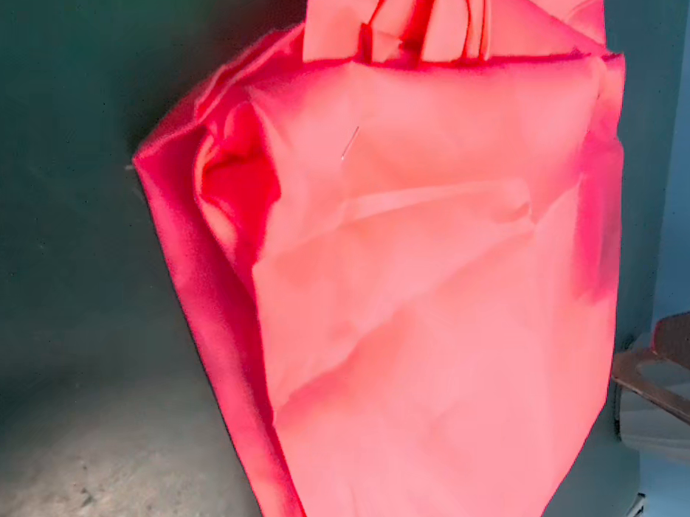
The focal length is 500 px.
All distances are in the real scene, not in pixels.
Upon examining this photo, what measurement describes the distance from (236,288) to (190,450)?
46 mm

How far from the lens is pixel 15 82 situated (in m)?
0.10

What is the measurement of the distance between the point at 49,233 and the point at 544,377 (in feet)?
0.71

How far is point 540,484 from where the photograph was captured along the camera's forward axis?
0.818 ft

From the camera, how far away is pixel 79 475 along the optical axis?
0.355 feet

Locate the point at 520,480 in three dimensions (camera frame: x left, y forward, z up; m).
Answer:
(-0.084, 0.233, -0.101)

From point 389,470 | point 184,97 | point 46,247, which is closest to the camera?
point 46,247

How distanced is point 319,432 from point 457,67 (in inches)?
4.51

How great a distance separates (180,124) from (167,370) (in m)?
0.06

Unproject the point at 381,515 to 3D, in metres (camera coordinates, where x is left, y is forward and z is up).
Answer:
(-0.012, 0.164, -0.085)

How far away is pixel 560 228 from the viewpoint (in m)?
0.24

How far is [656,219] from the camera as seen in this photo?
0.52 meters

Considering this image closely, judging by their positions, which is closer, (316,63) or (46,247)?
(46,247)

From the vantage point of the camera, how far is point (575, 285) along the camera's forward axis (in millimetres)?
258

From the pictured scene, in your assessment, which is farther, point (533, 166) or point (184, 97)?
point (533, 166)

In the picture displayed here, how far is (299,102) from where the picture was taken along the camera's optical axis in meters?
0.12

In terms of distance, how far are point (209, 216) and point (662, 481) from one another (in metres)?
0.66

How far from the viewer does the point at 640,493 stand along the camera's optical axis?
589 millimetres

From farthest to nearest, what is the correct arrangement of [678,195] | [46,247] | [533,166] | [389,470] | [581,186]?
[678,195], [581,186], [533,166], [389,470], [46,247]

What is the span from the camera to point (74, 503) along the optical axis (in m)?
0.11

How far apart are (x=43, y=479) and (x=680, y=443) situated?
504 millimetres

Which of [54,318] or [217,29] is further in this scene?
[217,29]

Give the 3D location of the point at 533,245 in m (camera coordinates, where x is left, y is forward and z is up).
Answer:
(-0.077, 0.216, 0.003)
